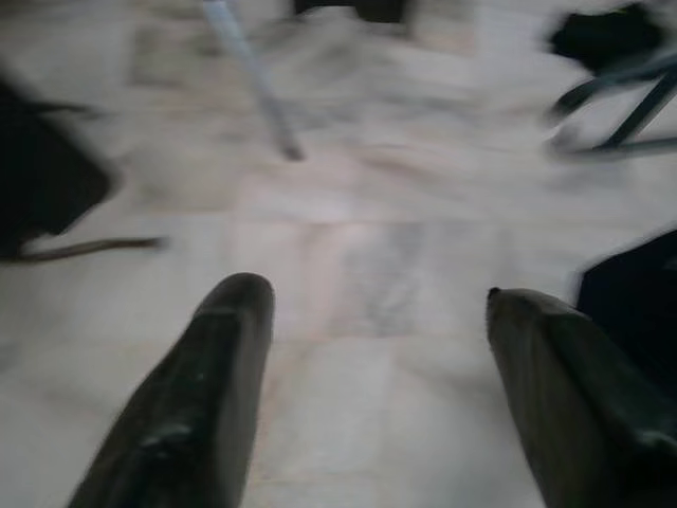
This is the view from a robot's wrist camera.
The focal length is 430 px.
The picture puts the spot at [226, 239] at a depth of 89.6 centimetres.
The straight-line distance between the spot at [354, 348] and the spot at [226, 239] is 34.7 centimetres.
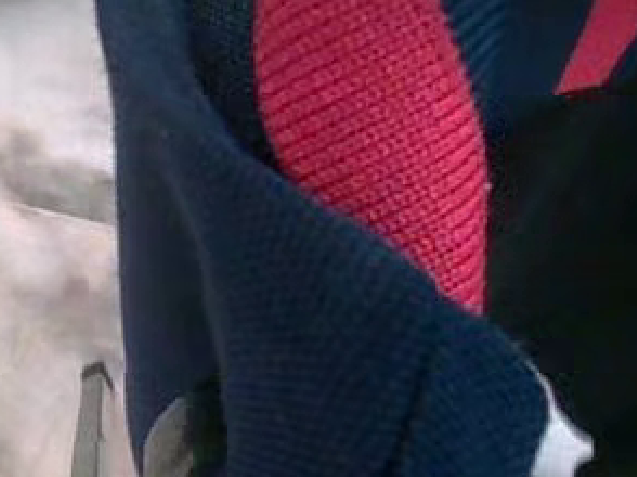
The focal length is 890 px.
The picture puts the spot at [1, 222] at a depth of 89.2 centimetres.
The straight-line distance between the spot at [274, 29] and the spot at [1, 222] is 88.8 centimetres.
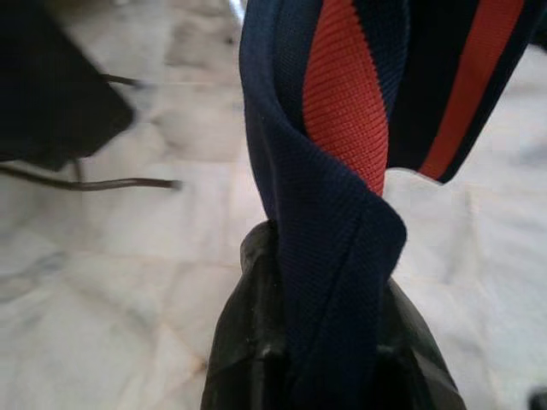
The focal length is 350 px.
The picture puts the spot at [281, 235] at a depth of 6.4 centimetres.
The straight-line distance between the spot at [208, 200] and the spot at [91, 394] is 50.6 centimetres.
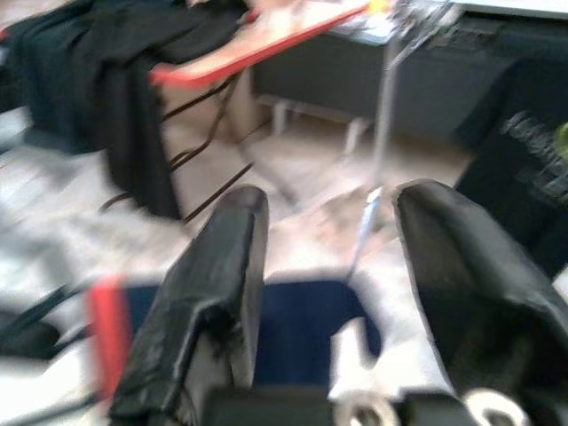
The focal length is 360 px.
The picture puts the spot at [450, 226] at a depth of 7.1 centimetres.
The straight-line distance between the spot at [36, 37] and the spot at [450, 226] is 102.2 centimetres.
